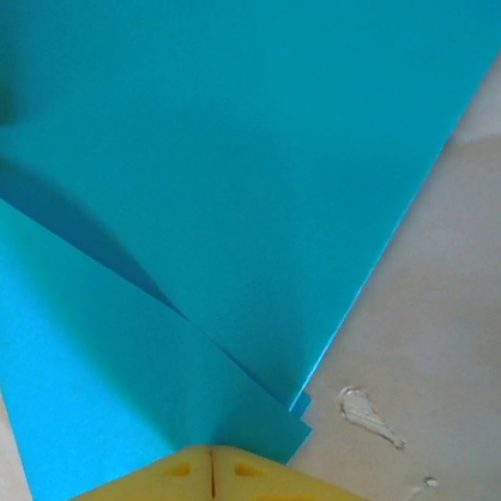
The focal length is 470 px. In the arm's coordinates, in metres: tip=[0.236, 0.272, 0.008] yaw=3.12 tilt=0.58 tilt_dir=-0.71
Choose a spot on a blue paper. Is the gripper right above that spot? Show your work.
Blue paper: pixel (114, 384)
Going straight down, the gripper lands at: (215, 467)
Offset right in the image ≈ -0.022 m
Offset up in the image ≈ 0.015 m
Image right, in the arm's axes = (cos(yaw), sin(yaw)) = (cos(3.12), sin(3.12)) = (-1.000, 0.022)
Image up, in the arm's axes = (-sin(yaw), cos(yaw)) = (-0.022, -1.000)
Move = offset right * image right + offset up * image up = -0.022 * (-1.000, 0.022) + 0.015 * (-0.022, -1.000) = (0.022, -0.015) m
Goal = tip + move = (0.236, 0.272) + (0.022, -0.015) = (0.258, 0.257) m
Length of the move = sqrt(0.022^2 + (-0.015)^2) = 0.027 m
Lined up (within 0.02 m)? 0.027 >= 0.02, so no
